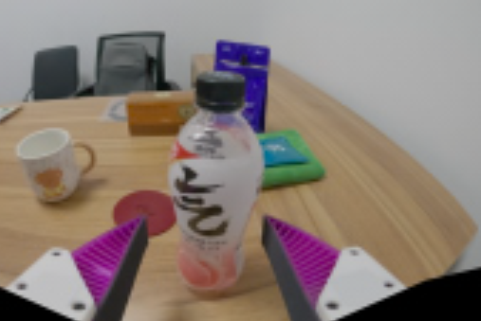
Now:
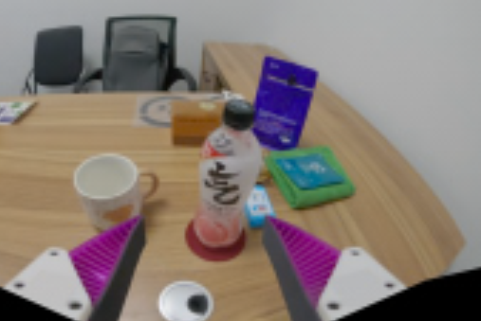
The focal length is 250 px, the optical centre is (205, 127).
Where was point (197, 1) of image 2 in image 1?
[186, 17]
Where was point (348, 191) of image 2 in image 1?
[316, 173]
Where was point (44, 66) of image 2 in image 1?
[41, 84]
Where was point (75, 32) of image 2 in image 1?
[70, 51]
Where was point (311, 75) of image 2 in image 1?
[264, 53]
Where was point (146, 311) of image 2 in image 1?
hidden
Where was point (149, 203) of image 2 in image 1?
[92, 180]
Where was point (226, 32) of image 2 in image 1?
hidden
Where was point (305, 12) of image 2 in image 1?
[288, 15]
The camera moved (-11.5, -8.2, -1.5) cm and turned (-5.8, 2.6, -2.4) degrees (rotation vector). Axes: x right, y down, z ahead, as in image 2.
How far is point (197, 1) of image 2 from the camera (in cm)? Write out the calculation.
Match in image 1: (186, 17)
Lens distortion: too large to triangulate
Depth by eye: about 157.4 cm
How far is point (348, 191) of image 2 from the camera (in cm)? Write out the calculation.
Match in image 1: (316, 173)
Lens distortion: too large to triangulate
Depth by eye: about 41.8 cm
